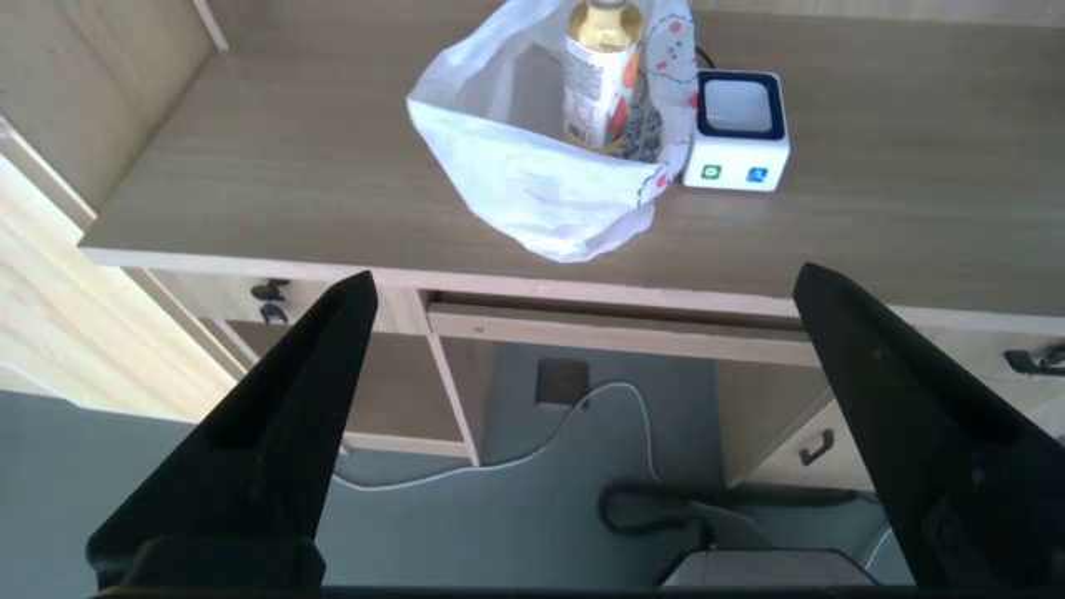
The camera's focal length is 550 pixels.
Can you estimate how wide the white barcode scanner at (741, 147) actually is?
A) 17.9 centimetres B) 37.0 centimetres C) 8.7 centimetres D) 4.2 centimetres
C
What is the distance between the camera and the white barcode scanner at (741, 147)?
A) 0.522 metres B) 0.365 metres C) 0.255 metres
A
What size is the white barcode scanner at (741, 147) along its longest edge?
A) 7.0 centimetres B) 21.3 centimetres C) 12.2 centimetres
C
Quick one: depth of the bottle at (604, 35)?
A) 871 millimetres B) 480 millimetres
B
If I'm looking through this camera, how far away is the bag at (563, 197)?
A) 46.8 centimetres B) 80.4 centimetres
A
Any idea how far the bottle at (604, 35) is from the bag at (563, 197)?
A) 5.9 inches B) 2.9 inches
A
